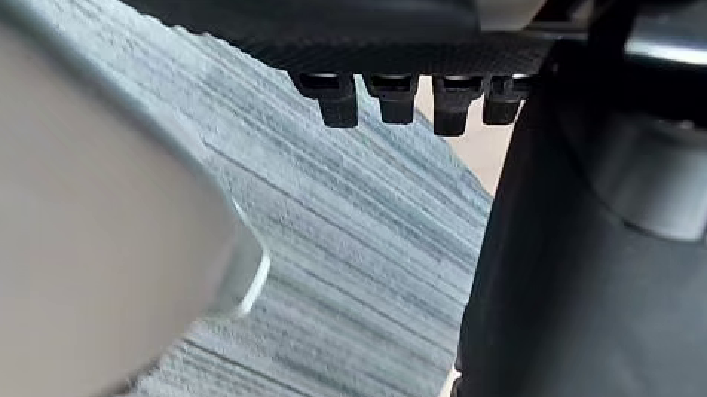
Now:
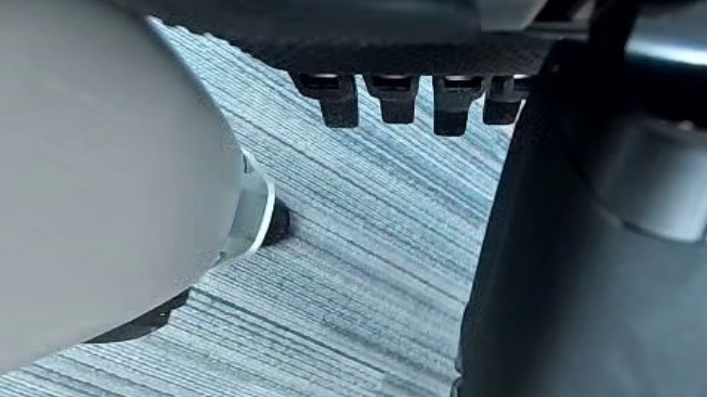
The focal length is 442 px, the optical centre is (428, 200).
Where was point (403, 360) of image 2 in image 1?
[358, 396]
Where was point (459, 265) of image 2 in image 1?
[420, 299]
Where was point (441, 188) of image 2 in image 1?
[405, 221]
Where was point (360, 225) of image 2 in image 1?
[320, 256]
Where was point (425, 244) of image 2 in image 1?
[386, 277]
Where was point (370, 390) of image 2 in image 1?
out of view
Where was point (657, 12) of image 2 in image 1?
on the gripper
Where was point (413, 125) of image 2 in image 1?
[379, 156]
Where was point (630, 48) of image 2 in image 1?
on the gripper
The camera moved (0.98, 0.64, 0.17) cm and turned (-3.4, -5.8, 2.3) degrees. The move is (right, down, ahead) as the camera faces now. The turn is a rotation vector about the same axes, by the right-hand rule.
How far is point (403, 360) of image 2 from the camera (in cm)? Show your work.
In image 1: (358, 396)
Lens distortion: small
Without the rotation = (358, 396) rotated by (3.4, 5.8, -2.3) degrees = (412, 365)
Parallax in x = 412 - 403 = 9 px, too small to triangulate
Estimated depth ≈ 54.3 cm
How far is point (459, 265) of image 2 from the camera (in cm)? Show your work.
In image 1: (420, 299)
Lens distortion: small
Without the rotation = (420, 299) rotated by (3.4, 5.8, -2.3) degrees = (468, 271)
Parallax in x = 468 - 459 = 9 px, too small to triangulate
Estimated depth ≈ 57.7 cm
